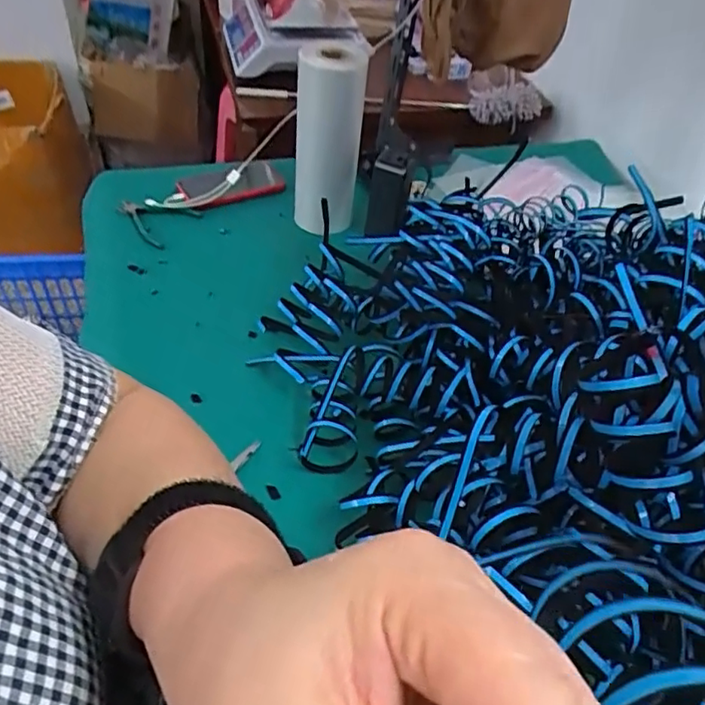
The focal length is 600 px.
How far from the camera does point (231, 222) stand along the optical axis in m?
0.923

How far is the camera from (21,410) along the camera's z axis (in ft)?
0.813

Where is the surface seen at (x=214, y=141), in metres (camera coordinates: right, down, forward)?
(-0.466, -0.709, 2.030)

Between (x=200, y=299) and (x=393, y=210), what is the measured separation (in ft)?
1.022

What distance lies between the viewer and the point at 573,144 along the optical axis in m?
1.224

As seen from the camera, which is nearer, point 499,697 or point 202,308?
point 499,697

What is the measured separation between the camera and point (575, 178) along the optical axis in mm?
1124

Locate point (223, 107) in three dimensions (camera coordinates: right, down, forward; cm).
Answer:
(-41.9, -79.5, 195.5)

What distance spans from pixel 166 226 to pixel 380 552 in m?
0.848

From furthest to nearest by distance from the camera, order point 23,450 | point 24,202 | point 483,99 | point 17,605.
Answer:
1. point 24,202
2. point 483,99
3. point 23,450
4. point 17,605

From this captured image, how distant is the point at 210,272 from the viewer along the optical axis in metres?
0.841

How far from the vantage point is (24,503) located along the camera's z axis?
23.0 centimetres

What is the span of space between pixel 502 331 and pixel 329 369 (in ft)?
0.681

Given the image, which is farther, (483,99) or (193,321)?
(483,99)

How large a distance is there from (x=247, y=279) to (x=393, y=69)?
494 mm

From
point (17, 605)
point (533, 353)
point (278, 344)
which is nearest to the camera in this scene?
point (17, 605)

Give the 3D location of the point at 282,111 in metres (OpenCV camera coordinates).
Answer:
(-0.134, -0.458, 1.143)

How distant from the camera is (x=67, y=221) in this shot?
5.396ft

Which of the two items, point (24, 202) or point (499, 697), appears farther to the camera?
point (24, 202)

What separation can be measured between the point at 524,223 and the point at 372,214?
263 millimetres

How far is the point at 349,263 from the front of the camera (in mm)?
801

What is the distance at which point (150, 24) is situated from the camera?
2.074 m

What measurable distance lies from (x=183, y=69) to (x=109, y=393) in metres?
1.984
